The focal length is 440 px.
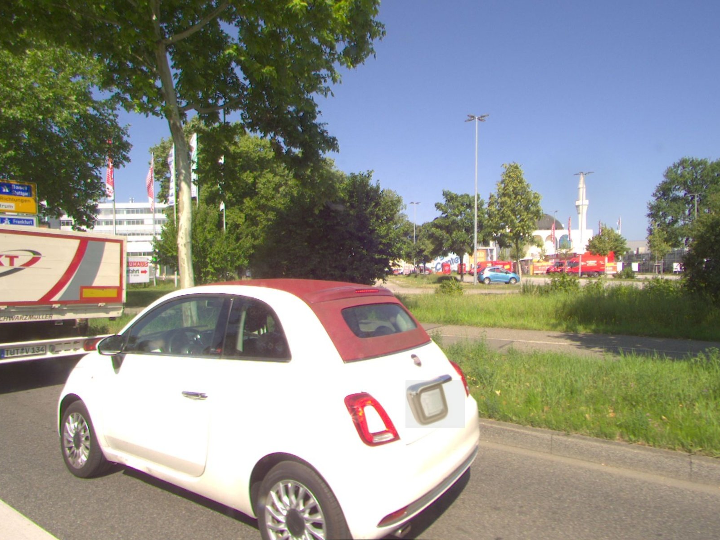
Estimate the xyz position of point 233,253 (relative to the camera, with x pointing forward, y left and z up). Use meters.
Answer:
(23.89, 6.73, 0.87)

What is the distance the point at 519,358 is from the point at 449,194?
1228 inches

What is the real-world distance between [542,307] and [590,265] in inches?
2056

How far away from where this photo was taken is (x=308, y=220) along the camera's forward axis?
15734 mm

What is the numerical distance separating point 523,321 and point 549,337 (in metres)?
1.91

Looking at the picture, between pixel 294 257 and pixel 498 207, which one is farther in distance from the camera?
pixel 498 207

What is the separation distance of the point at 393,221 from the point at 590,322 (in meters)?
8.63

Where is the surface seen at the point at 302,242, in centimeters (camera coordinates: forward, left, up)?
(1615, 208, 94)

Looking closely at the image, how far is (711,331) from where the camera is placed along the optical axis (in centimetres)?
964

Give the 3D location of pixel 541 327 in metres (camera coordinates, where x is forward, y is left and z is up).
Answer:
(11.49, -4.81, -1.47)

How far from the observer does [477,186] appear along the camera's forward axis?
33.8 metres

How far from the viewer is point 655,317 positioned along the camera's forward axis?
36.2ft

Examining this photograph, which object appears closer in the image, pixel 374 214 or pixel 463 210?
pixel 374 214

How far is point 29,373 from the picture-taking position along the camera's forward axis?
7.62 meters

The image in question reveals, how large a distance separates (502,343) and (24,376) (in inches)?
347

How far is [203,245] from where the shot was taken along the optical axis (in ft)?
74.0

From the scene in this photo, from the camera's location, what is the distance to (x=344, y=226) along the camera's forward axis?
16475 millimetres

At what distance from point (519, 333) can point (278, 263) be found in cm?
1084

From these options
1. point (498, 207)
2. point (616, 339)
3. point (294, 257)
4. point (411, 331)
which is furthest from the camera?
point (498, 207)

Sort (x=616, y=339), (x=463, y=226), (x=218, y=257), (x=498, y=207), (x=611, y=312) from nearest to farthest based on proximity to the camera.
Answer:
(x=616, y=339) → (x=611, y=312) → (x=498, y=207) → (x=218, y=257) → (x=463, y=226)

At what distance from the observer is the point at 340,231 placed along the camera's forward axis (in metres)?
16.2

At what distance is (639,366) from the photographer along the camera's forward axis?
18.2 feet

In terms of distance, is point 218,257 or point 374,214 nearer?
point 374,214
